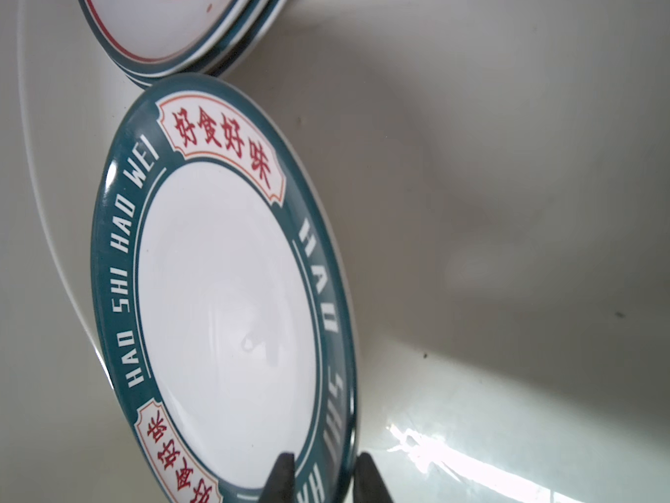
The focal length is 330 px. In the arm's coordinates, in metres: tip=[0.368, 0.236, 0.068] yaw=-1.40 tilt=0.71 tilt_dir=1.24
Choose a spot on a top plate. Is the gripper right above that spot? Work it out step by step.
Top plate: pixel (225, 316)
Going straight down, the gripper lands at: (331, 457)
Gap right in the image ~ -0.071 m
Gap up in the image ~ 0.025 m
Image right, in the arm's axes = (cos(yaw), sin(yaw)) = (cos(-1.40), sin(-1.40)) = (0.170, -0.985)
Image up, in the arm's axes = (-sin(yaw), cos(yaw)) = (0.985, 0.170)
Move = gap right * image right + gap up * image up = -0.071 * (0.170, -0.985) + 0.025 * (0.985, 0.170) = (0.013, 0.074) m
Target = tip + move = (0.368, 0.236) + (0.013, 0.074) = (0.381, 0.310) m
Length of the move = sqrt(0.013**2 + 0.074**2) = 0.075 m
Lined up (within 0.02 m)? 0.075 >= 0.02, so no
